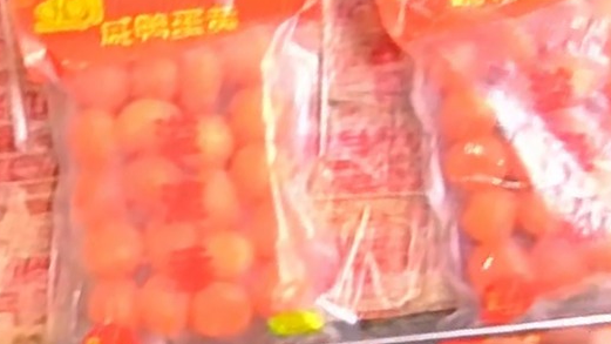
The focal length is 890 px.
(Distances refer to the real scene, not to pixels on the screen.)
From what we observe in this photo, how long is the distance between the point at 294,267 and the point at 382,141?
0.268ft

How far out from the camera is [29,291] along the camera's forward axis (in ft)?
1.426

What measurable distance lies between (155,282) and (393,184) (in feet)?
0.411

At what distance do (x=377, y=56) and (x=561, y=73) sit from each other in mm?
91

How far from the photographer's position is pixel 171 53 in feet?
1.418

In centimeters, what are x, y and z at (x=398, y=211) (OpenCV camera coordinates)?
(4.6, 2.0, 44.3)

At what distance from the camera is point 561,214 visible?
417 mm

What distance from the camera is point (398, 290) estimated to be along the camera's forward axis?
1.431ft

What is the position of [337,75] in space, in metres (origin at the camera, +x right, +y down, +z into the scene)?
(0.016, -0.049, 0.456)

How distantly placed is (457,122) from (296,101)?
0.261 ft

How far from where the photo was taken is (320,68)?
45.4 centimetres

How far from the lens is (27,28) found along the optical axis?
1.442ft

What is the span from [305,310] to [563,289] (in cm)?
12.2

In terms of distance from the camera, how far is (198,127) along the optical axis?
42.4cm

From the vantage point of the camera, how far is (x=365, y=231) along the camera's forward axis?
1.446 ft

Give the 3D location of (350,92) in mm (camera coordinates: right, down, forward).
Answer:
(23, -41, 455)

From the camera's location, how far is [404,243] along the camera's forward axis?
0.440 m

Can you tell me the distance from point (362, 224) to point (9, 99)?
0.626 feet
